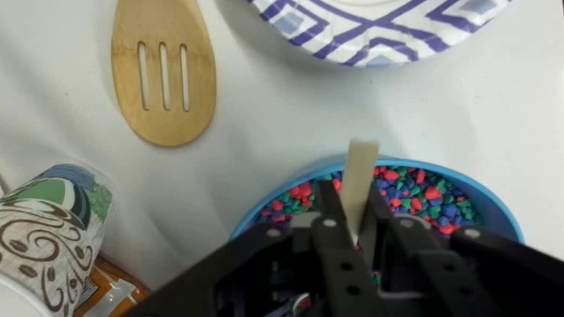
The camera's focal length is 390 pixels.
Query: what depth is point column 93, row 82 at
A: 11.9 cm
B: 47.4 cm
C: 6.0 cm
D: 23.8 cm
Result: D
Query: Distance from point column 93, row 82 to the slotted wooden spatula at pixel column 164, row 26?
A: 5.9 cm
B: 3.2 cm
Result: A
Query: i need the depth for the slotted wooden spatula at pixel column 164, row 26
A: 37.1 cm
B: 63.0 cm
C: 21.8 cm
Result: C
